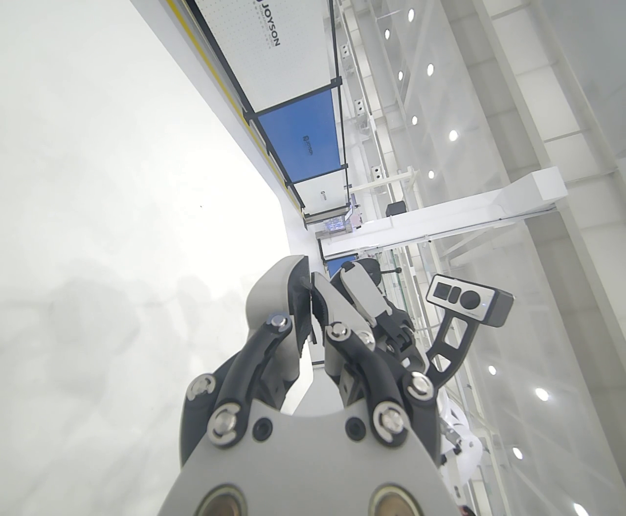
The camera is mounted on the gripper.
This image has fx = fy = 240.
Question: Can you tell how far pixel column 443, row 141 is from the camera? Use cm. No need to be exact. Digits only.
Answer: 356

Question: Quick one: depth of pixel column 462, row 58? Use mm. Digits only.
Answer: 2933

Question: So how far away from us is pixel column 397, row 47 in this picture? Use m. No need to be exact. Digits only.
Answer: 4.22

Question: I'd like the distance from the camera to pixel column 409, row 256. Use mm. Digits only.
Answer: 4645

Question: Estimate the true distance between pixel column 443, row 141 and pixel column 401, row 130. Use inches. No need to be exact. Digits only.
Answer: 51

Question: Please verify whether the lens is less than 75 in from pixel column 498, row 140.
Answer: no

